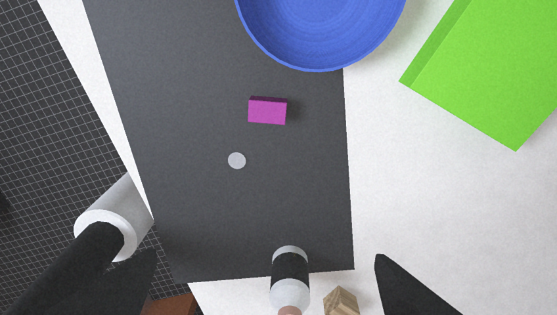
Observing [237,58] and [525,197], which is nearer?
[237,58]

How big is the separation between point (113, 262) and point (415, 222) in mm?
1495

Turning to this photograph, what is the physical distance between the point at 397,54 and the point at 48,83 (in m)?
1.305

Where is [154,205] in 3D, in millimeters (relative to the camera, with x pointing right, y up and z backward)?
(-176, -67, -462)

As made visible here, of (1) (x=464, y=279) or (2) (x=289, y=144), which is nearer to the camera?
(2) (x=289, y=144)

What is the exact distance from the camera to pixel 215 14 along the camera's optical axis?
1.194 feet

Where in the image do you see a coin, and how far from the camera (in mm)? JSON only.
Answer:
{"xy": [236, 160], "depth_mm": 429}

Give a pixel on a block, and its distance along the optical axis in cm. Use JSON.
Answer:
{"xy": [267, 109], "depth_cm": 37.8}

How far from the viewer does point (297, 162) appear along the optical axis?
430 mm

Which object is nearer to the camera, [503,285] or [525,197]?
[525,197]

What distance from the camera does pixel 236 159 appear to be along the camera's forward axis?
1.407 ft

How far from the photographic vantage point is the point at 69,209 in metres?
1.425

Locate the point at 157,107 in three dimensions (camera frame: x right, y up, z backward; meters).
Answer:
(-0.150, 0.062, -0.407)

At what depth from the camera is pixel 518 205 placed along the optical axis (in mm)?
444

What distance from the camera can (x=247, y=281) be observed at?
0.511 metres

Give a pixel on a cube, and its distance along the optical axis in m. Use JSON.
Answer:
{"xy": [340, 302], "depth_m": 0.477}

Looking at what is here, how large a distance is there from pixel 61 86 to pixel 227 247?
1.108 metres

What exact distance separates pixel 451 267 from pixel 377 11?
0.381 metres

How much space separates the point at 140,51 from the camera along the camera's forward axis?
1.254 ft

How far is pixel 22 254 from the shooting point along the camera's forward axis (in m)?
1.533

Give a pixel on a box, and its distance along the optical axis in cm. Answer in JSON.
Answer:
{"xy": [492, 66], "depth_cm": 33.6}

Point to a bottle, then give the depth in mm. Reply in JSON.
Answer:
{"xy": [289, 281], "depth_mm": 414}
